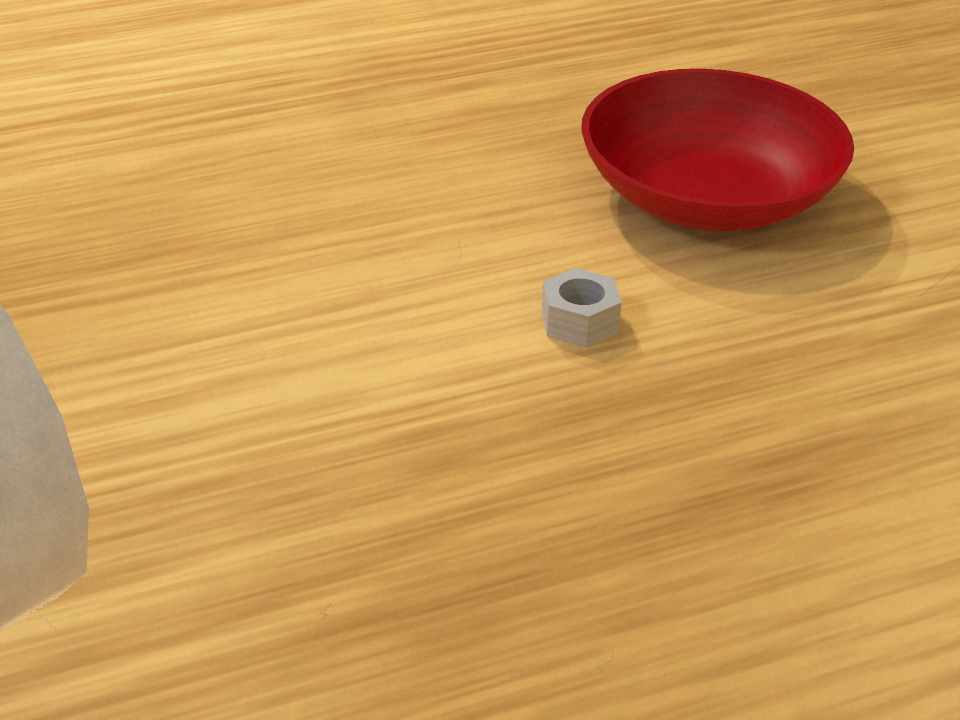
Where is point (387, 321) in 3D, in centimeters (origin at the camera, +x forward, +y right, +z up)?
(61.2, -3.3, 1.4)

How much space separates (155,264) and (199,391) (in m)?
0.078

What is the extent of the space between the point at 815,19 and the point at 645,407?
310 millimetres

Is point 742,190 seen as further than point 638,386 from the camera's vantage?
Yes

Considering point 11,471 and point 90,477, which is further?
point 90,477

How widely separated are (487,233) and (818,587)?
0.211 meters

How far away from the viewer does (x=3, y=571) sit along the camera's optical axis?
0.301m

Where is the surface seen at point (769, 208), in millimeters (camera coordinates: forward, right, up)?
(631, 106, 55)

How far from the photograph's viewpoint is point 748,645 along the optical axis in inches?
19.42

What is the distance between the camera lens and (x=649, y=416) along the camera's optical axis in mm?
574

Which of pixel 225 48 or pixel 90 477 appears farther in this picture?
pixel 225 48

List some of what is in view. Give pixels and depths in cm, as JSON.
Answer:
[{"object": "bowl", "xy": [716, 147], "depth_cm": 70.6}]

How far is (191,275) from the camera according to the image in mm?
631

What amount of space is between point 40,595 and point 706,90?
45.8cm

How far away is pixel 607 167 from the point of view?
2.120ft

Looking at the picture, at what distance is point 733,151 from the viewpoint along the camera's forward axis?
27.71 inches

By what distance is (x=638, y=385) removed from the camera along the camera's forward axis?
0.587 m

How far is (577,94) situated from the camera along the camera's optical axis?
0.747 m
